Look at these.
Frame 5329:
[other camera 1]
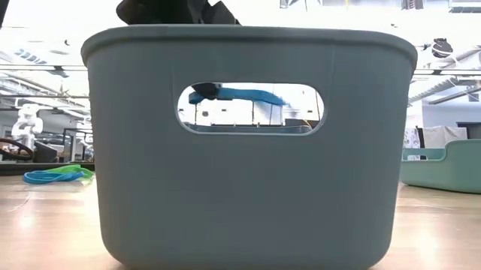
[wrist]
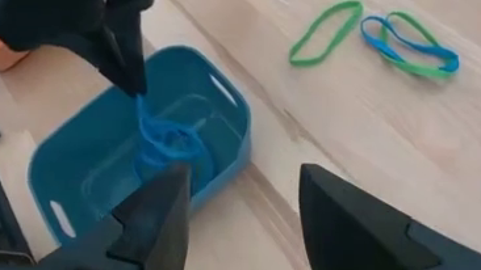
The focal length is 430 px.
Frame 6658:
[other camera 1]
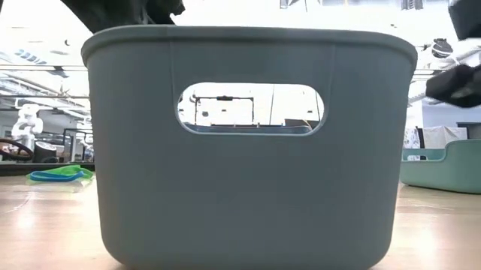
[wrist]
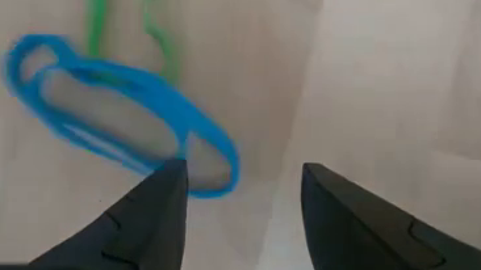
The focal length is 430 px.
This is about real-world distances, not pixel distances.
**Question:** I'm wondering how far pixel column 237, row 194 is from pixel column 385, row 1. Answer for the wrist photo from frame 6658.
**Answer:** 8.1 cm

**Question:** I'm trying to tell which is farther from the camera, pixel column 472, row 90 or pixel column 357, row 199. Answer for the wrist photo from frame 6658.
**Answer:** pixel column 472, row 90

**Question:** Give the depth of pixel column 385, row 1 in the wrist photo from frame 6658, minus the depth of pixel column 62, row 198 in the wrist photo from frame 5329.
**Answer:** -17.4 cm

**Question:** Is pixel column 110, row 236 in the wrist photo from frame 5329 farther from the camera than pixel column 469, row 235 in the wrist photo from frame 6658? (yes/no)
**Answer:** no

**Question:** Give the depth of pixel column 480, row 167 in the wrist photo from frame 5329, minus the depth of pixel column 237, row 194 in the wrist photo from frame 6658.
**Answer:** 14.5 cm

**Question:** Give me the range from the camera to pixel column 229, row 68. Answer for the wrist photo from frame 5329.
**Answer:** 36.5 cm

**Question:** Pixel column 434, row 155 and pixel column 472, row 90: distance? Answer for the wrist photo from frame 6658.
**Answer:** 2.4 cm

